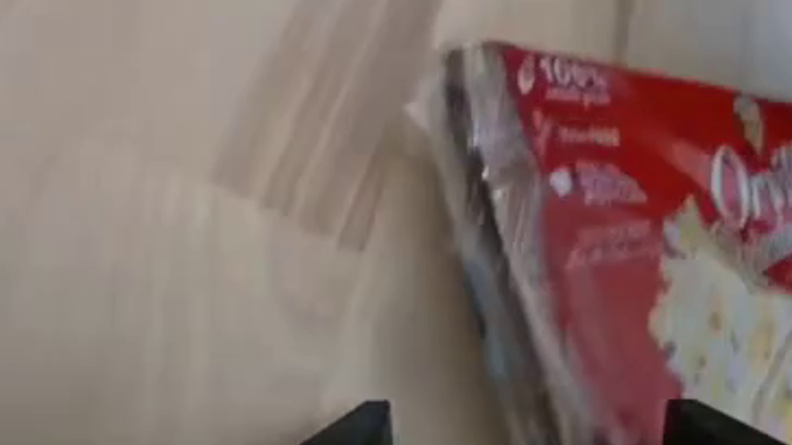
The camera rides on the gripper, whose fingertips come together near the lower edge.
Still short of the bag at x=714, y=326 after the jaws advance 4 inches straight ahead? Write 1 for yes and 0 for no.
0

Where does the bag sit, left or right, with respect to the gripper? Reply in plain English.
The bag lies to the gripper's right.

